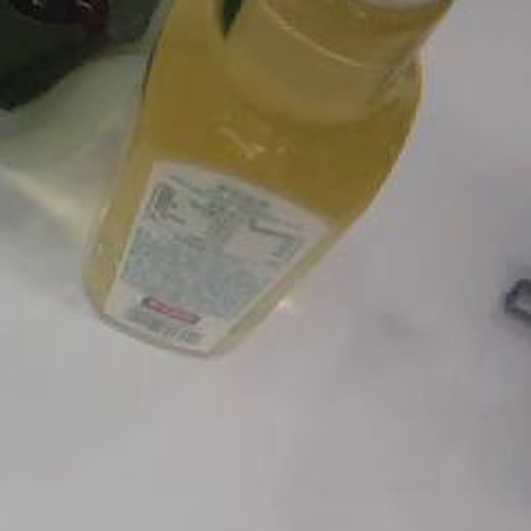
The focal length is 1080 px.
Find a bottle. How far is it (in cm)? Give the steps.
Pixel: (282, 89)
Edges: (155, 50), (393, 164)
Size in the image = sqrt((393 - 155)^2 + (164 - 50)^2) = 264 px
Real size: about 5.7 cm
Depth = focal length * real size / size in the image = 1080 * 5.7 / 264 = 23.3 cm
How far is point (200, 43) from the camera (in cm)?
22.7
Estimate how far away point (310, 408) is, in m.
0.365
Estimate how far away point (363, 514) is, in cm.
36.1
